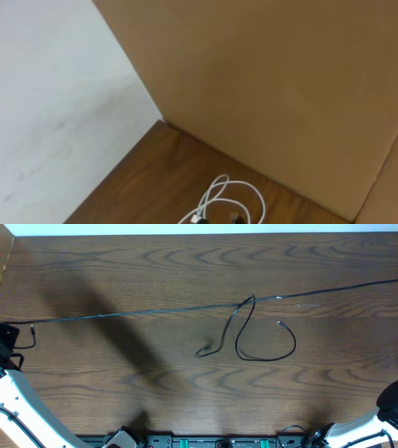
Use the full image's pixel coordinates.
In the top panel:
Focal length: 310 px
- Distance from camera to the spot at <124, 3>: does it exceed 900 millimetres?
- nope
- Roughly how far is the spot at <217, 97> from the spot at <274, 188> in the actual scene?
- 197 millimetres
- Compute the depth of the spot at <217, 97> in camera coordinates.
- 437 millimetres
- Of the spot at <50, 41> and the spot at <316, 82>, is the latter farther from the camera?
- nope
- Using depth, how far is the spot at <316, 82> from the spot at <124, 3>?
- 261 millimetres
